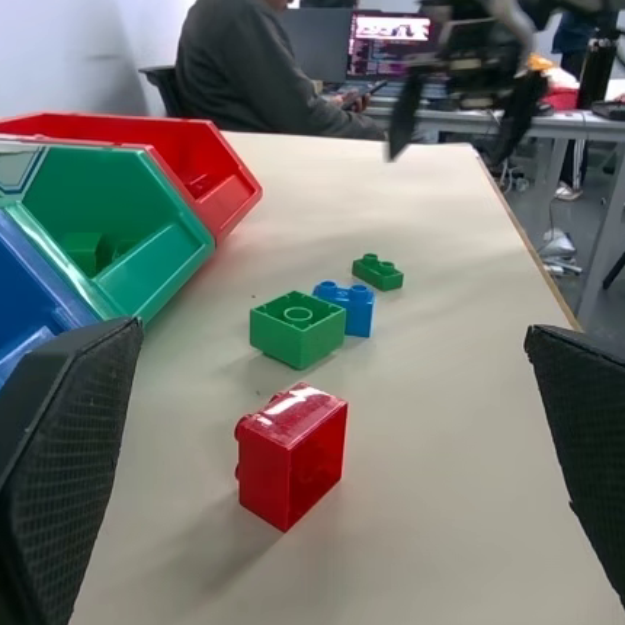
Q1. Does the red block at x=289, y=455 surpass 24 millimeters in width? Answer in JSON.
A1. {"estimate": true}

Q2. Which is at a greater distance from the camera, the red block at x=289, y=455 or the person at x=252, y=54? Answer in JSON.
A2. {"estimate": "person"}

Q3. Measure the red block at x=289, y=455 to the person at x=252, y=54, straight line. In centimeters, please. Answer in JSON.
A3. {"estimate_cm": 100.4}

